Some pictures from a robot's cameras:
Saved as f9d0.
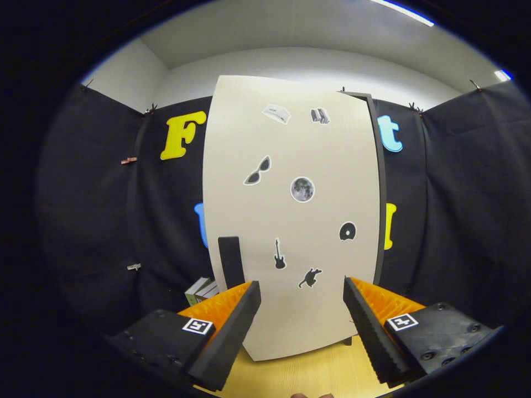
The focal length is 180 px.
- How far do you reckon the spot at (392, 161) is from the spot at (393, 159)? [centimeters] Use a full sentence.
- The 3D distance between the spot at (392, 161) and the spot at (393, 159) comes to 1.4 cm.
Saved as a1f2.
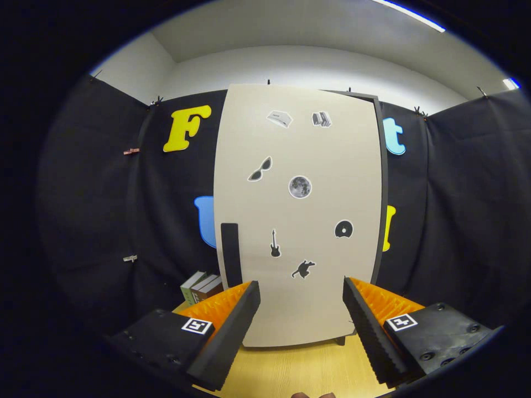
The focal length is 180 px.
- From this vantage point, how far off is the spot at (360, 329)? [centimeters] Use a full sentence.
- Relative to the camera, the spot at (360, 329) sits at a depth of 7.4 cm.
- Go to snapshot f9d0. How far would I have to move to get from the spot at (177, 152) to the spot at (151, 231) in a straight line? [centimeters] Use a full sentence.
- In the real scene, the spot at (177, 152) and the spot at (151, 231) are separated by 50.1 cm, point to point.
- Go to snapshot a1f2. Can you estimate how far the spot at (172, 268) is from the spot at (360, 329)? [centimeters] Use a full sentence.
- In the real scene, the spot at (360, 329) and the spot at (172, 268) are separated by 108.3 cm, point to point.
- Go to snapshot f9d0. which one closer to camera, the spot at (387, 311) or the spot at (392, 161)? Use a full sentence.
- Of the two, the spot at (387, 311) and the spot at (392, 161), the one nearest the camera is the spot at (387, 311).
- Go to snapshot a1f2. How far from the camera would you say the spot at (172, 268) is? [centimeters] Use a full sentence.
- Along the camera's viewing axis, the spot at (172, 268) is 89.0 cm out.
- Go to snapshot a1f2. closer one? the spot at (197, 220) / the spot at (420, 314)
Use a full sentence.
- Between the spot at (197, 220) and the spot at (420, 314), the lens is nearest to the spot at (420, 314).
